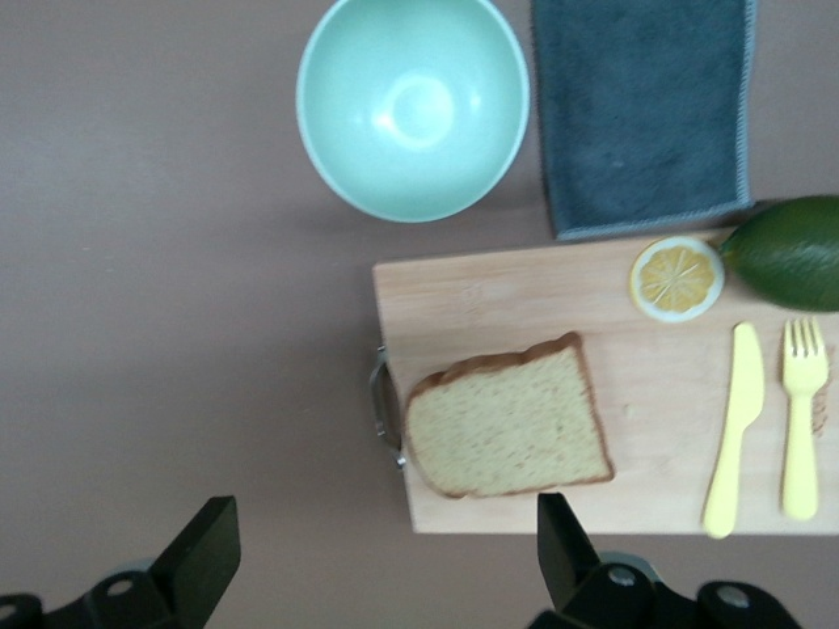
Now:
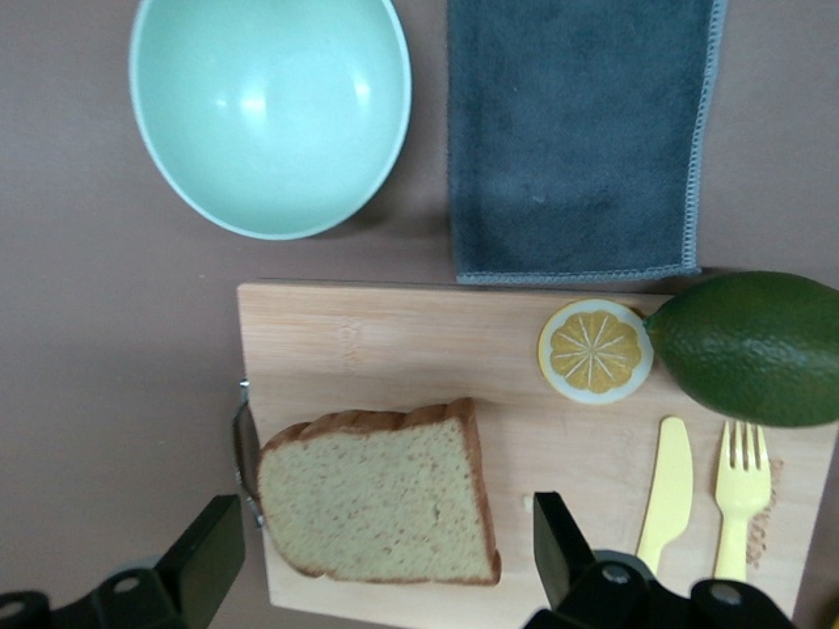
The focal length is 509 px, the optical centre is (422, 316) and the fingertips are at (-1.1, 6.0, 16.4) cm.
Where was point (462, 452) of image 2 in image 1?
[577, 375]
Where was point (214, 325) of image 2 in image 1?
[349, 303]
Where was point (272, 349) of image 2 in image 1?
[405, 315]
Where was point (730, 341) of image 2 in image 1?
[794, 250]
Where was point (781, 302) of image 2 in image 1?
[830, 216]
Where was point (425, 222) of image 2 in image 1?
[525, 194]
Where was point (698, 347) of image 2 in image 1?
[768, 260]
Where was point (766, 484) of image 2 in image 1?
[823, 367]
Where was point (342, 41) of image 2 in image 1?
[448, 56]
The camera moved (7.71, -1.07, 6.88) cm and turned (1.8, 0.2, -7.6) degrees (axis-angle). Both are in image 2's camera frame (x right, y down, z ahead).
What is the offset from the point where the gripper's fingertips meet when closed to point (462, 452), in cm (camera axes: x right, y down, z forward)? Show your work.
In image 1: (577, 375)
Lens distortion: small
With the camera's turn undone = (577, 375) rotated by (-1.8, -0.2, 7.6) degrees = (566, 411)
Disparity in x = 566 - 462 = 104 px
Pixels from centre = 566 - 422 = 144 px
Depth = (focal length * move right - pixels from centre * move ahead) / disparity = (509 * 7.71 - 144 * 6.88) / 104 = (3924.39 - 990.72) / 104 = 2933.67 / 104 = 28.2 cm
Right of the camera = (x - centre x) * depth / focal length = (462 - 422) * 28.2 / 509 = 2.2 cm
Down from the camera = (y - centre y) * depth / focal length = (452 - 316) * 28.2 / 509 = 7.5 cm
Offset = (right, down, depth) - fingertips = (2.2, 7.5, 28.2) - (-1.1, 6.0, 16.4) = (3.3, 1.5, 11.8) cm
Between the fingers? no
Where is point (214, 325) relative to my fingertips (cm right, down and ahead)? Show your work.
In image 1: (349, 303)
Lens distortion: small
With the camera's turn undone = (349, 303) rotated by (-1.8, -0.2, 7.6) degrees = (349, 309)
Disparity in x = 349 - 214 = 135 px
Pixels from centre = 349 - 422 = -73 px
Depth = (focal length * move right - pixels from centre * move ahead) / disparity = (509 * 7.71 - (-73) * 6.88) / 135 = (3924.39 - (-502.24)) / 135 = 4426.63 / 135 = 32.8 cm
Right of the camera = (x - centre x) * depth / focal length = (214 - 422) * 32.8 / 509 = -13.4 cm
Down from the camera = (y - centre y) * depth / focal length = (325 - 316) * 32.8 / 509 = 0.6 cm
Offset = (right, down, depth) - fingertips = (-13.4, 0.6, 32.8) - (-1.1, 6.0, 16.4) = (-12.3, -5.4, 16.4) cm
Between the fingers? no
